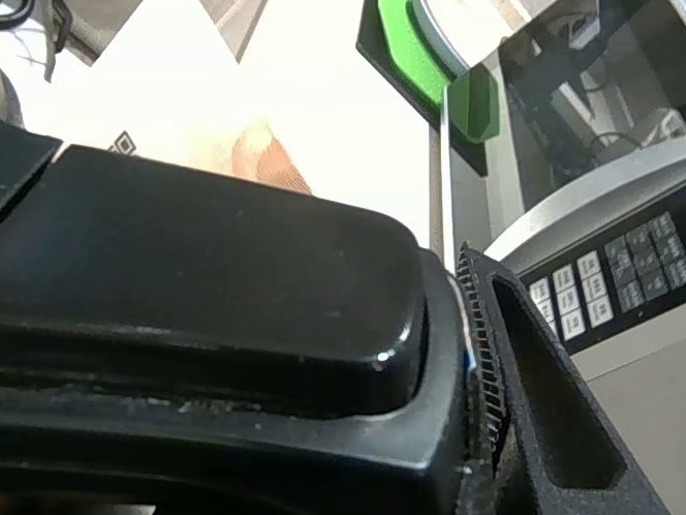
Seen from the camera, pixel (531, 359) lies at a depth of 9.6 centimetres.
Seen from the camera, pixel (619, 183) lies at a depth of 48.2 centimetres.
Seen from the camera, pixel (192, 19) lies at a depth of 27.6 centimetres.
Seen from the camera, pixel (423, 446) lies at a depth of 6.2 centimetres.
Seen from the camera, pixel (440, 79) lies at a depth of 93.2 centimetres.
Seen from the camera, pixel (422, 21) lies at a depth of 94.2 centimetres.
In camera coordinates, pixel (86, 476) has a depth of 5.9 centimetres.
